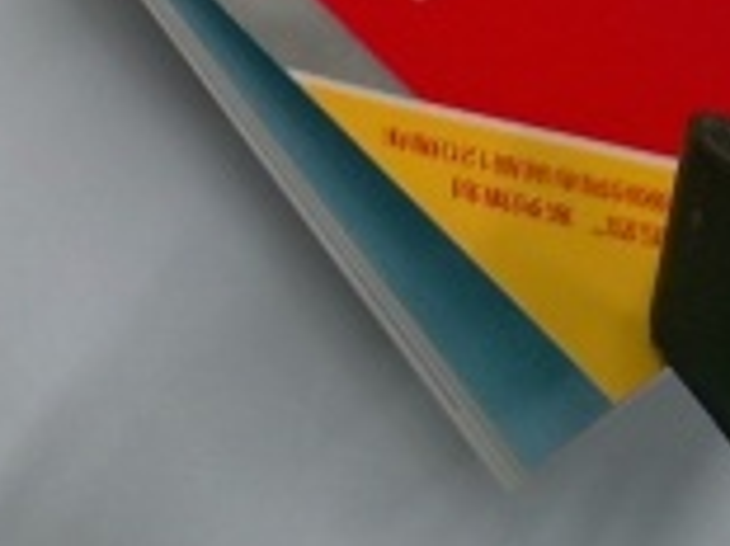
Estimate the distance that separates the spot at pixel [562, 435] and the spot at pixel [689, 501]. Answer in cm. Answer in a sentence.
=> Measured in 3D, the distance from the spot at pixel [562, 435] to the spot at pixel [689, 501] is 4.1 cm.
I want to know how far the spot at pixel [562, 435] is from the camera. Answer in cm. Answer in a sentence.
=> In camera coordinates, the spot at pixel [562, 435] has a depth of 11.7 cm.
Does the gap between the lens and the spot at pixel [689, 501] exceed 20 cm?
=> No.
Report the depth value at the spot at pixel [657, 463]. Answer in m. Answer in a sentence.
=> The spot at pixel [657, 463] is at a depth of 0.150 m.
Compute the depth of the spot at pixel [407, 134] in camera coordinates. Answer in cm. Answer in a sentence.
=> The spot at pixel [407, 134] has a depth from the camera of 12.9 cm.
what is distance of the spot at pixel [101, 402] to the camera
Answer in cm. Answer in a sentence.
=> From the lens, the spot at pixel [101, 402] is about 14.0 cm away.
